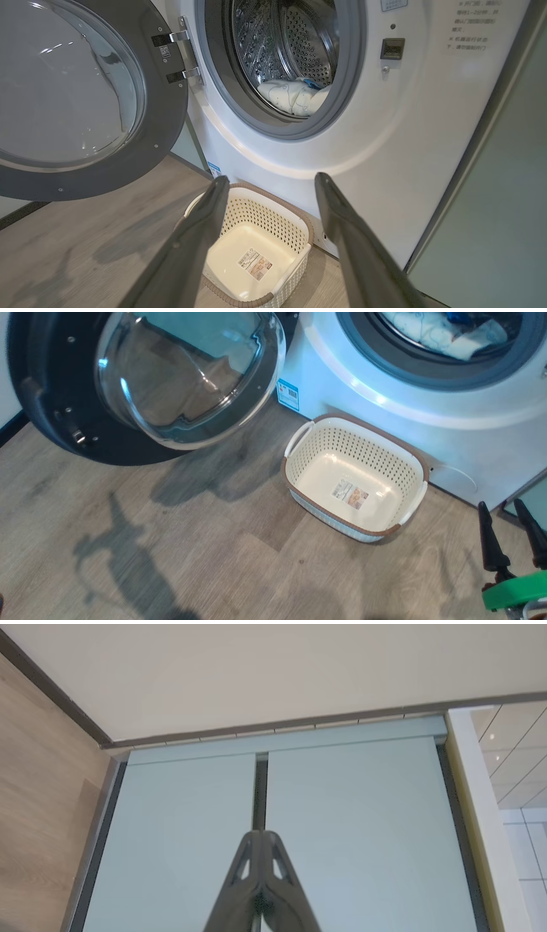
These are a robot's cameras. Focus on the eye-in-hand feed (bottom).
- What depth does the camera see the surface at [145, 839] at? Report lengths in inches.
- 26.1 in.
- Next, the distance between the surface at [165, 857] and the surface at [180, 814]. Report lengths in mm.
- 97 mm.
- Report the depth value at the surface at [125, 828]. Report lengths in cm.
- 68.7 cm.
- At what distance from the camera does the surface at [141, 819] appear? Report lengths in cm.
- 68.8 cm.
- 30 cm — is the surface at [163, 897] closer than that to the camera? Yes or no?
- No.
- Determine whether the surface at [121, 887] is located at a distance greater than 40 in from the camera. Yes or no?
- No.
